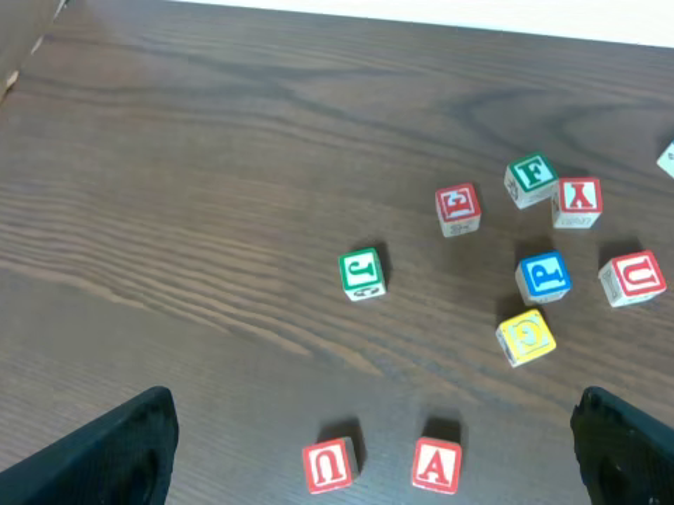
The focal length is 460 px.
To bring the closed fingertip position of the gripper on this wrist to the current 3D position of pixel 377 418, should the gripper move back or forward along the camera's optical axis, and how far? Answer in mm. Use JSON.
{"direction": "forward", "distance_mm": 250}

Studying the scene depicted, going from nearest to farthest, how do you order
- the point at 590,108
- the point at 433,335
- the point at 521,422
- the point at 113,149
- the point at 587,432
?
1. the point at 587,432
2. the point at 521,422
3. the point at 433,335
4. the point at 590,108
5. the point at 113,149

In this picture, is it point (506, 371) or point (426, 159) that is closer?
point (506, 371)

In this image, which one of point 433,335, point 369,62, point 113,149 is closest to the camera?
point 433,335

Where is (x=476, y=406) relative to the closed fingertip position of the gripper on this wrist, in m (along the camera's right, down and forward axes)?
(0.098, 0.081, 0.237)

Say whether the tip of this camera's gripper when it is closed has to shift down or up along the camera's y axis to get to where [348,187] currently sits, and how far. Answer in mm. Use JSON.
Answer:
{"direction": "up", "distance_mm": 94}

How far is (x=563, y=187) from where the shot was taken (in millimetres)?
341

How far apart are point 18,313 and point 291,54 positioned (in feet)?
1.217

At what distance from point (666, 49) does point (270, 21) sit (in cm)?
40.2

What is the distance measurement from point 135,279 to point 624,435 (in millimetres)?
433

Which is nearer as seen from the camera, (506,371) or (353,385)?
(506,371)

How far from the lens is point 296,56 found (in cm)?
48.7

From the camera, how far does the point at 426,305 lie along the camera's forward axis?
366mm

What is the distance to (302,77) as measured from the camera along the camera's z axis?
47.6cm

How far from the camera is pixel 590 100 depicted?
395 millimetres

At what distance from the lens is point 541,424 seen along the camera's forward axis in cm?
31.8

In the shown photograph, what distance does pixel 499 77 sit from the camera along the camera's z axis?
424mm

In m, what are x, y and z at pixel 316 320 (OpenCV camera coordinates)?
(-0.016, 0.057, 0.383)

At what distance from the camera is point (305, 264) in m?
0.402

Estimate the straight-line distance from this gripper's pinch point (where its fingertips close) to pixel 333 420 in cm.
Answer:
27.5

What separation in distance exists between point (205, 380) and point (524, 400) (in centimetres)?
25.4

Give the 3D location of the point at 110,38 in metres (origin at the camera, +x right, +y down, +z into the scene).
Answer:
(-0.269, -0.255, 0.561)

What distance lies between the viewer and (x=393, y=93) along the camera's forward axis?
0.444 metres

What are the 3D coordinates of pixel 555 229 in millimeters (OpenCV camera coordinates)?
(180, -19, 363)

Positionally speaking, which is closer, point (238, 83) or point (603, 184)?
point (603, 184)

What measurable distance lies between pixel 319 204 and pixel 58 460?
35.8 centimetres

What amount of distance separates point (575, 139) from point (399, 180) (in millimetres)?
158
